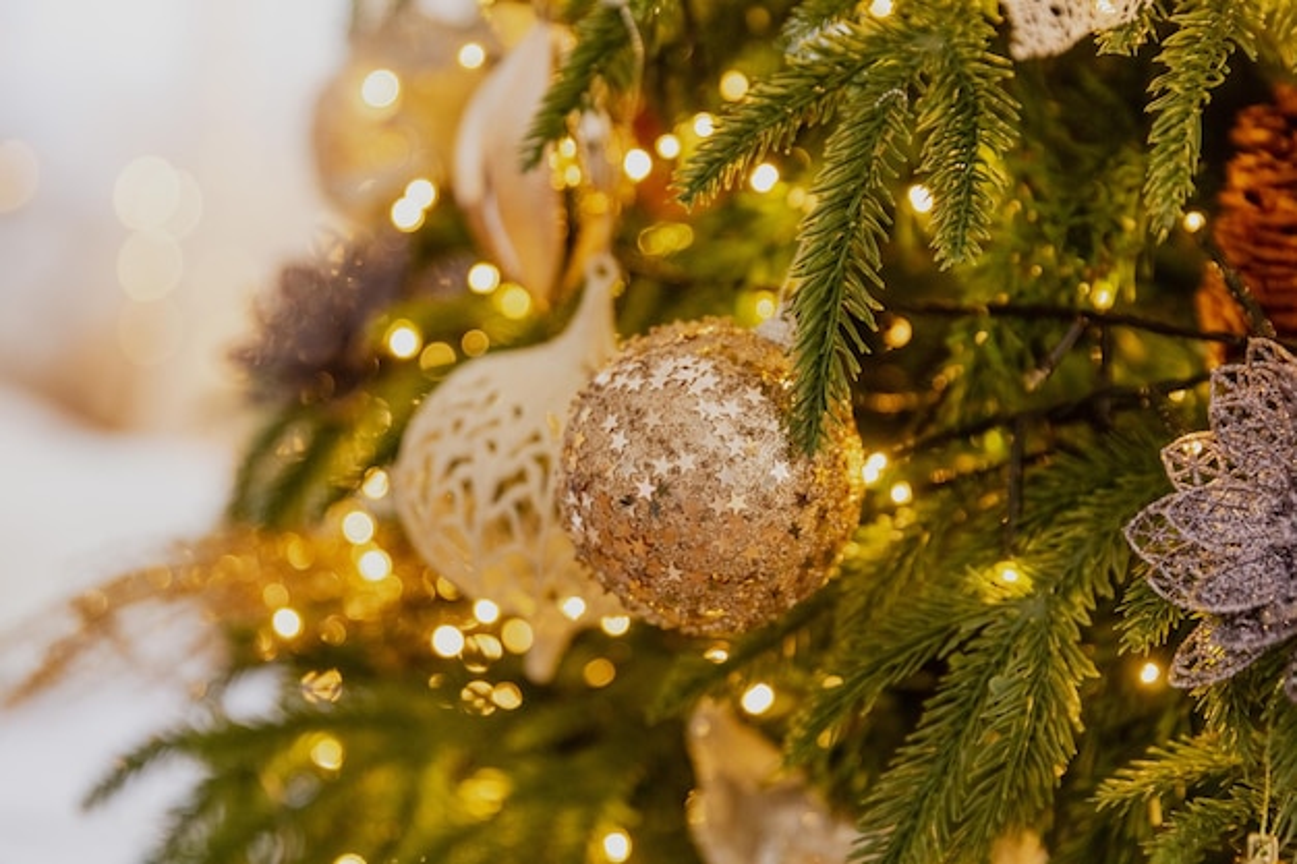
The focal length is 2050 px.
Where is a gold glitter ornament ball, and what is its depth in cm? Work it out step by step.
Pixel: (703, 481)
Opposite edges: (632, 340), (773, 618)
Size in the image = √((773 - 632)² + (618 - 340)²) = 312 px
True size ≈ 8.0 cm
Distance from the camera = focal length · true size / size in the image = 2050 · 8.0 / 312 = 52.6 cm
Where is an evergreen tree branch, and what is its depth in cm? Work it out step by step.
Pixel: (844, 257)
Opposite edges: (806, 448), (881, 92)
Size in the image = √((881 - 806)² + (448 - 92)²) = 364 px
True size ≈ 8.9 cm
Distance from the camera = focal length · true size / size in the image = 2050 · 8.9 / 364 = 50.1 cm
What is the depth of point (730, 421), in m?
0.521
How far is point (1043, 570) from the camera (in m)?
0.544
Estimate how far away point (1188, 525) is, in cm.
48.6
